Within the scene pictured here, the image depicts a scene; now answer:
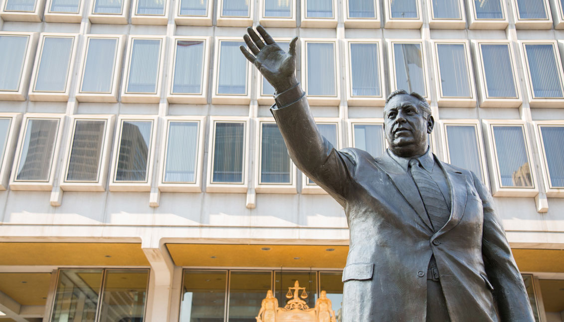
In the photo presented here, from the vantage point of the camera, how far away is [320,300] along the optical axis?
1841cm

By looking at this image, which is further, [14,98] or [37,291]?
[37,291]

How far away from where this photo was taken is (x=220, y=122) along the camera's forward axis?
58.2 ft

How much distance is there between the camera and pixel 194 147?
57.0ft

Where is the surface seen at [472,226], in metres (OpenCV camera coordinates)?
(1.02, 0.35, 3.09)

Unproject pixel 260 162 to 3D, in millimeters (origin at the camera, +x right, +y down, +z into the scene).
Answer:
(-637, 59, 17219)

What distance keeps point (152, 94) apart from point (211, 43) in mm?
2724

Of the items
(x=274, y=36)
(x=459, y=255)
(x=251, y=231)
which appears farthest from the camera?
(x=274, y=36)

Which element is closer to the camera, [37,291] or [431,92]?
[431,92]

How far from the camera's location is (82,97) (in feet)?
58.4

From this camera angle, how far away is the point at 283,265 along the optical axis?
735 inches

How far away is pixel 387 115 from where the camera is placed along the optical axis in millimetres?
3545

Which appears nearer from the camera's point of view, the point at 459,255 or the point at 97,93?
the point at 459,255

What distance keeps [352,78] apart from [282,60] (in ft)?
51.2

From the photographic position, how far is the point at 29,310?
2528 centimetres

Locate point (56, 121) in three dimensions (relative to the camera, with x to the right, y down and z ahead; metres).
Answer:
(-6.79, -1.20, 17.42)

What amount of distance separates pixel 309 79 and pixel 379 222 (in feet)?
51.2

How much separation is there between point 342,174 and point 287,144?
38cm

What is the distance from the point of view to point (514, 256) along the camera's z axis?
56.1ft

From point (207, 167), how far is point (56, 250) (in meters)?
5.26

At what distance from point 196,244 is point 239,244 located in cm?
125

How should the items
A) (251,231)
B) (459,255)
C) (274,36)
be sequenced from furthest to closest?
1. (274,36)
2. (251,231)
3. (459,255)

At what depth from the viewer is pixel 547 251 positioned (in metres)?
16.9
